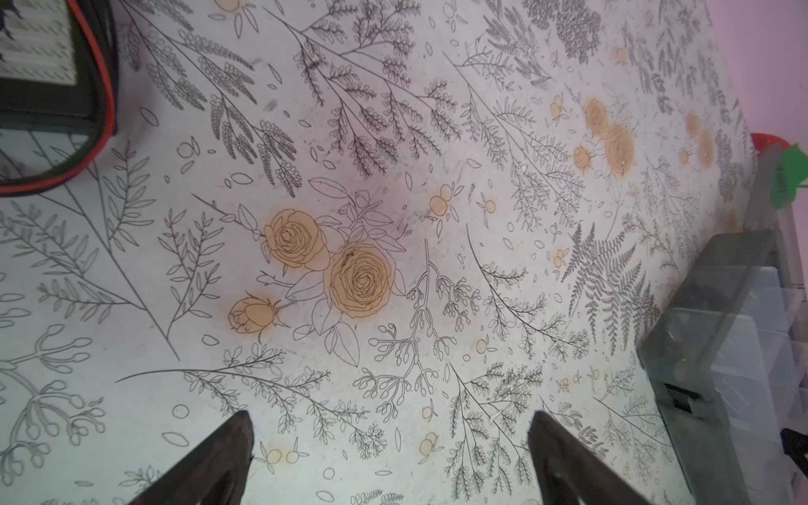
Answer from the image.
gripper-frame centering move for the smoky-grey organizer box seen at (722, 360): 0.276 m to the right, 0.083 m down
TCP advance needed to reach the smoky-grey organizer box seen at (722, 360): 0.112 m
